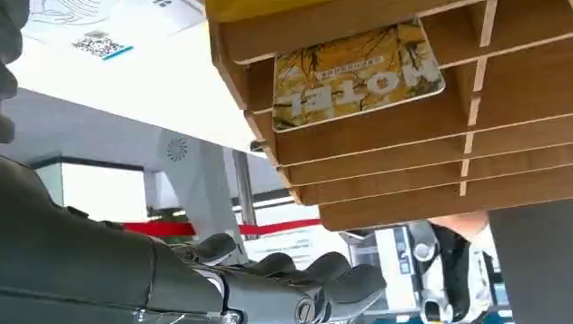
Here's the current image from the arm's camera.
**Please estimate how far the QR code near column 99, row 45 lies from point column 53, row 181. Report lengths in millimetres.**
around 3395 millimetres

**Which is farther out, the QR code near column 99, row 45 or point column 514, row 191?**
point column 514, row 191

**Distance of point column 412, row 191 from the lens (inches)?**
around 10.5 inches

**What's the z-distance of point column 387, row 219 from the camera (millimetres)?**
around 270 millimetres

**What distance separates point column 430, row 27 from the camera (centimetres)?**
around 16.3 centimetres

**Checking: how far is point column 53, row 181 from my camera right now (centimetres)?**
around 309.5 centimetres

